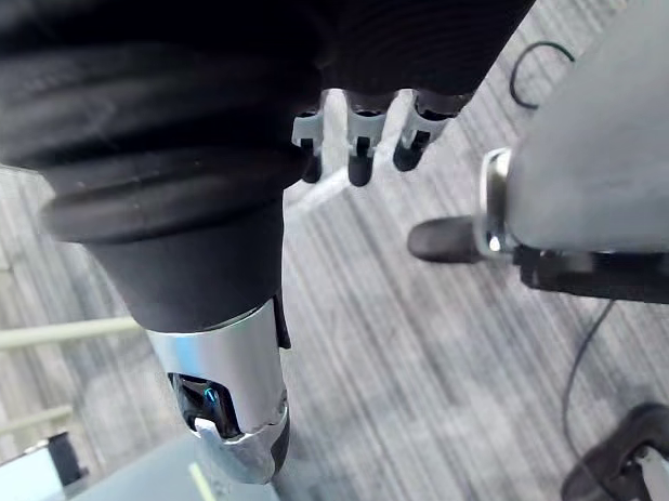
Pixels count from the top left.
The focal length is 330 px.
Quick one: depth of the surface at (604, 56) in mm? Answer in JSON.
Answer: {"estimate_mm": 104}
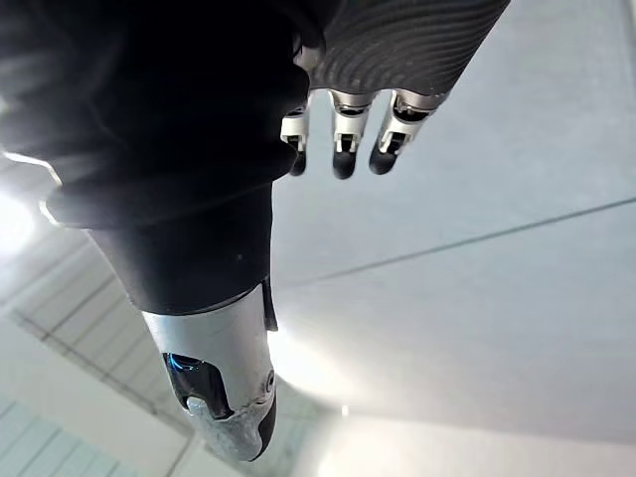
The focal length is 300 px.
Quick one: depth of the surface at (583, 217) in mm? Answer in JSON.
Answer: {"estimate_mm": 536}
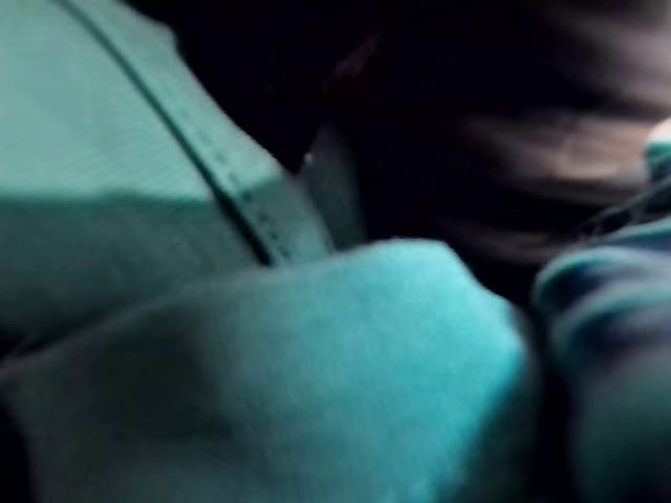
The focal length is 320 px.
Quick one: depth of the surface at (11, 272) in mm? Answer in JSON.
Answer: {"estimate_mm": 46}
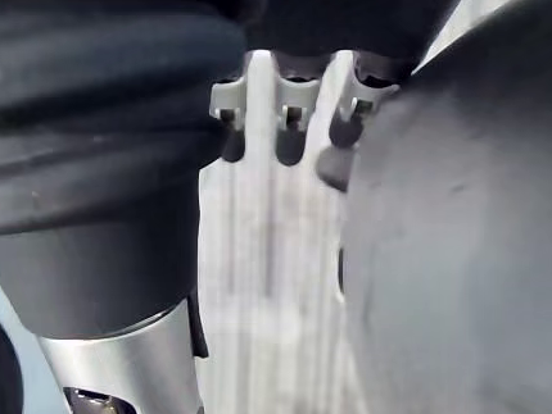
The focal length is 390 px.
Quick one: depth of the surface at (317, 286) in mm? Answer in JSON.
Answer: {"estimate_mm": 591}
